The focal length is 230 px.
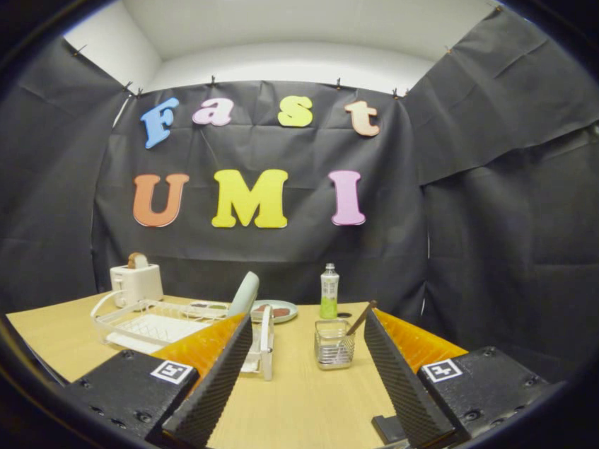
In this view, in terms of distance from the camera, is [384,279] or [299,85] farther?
[299,85]

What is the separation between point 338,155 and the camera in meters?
1.119

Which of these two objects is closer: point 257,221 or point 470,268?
point 470,268

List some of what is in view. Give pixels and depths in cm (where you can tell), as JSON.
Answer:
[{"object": "wire basket", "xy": [334, 345]}, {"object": "pale plate", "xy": [244, 295]}, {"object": "spoon", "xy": [361, 319]}, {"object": "white dish rack", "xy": [155, 326], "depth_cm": 46.5}]

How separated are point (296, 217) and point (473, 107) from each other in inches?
40.34

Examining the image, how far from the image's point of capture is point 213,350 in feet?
0.306

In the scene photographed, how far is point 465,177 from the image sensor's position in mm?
752

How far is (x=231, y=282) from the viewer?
38.63 inches

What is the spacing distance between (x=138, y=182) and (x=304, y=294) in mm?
1087

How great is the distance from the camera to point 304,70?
1.212 meters

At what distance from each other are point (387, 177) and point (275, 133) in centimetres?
63.9

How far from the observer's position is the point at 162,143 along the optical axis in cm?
101.5

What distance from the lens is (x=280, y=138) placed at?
110.0 centimetres

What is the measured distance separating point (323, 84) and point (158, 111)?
1057 mm

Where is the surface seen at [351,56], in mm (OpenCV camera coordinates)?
(396, -1549, 1294)

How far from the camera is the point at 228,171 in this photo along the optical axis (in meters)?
1.048

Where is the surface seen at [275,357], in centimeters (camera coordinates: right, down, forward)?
(-5.6, 32.9, 41.1)

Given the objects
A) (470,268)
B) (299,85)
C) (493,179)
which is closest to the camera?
(493,179)
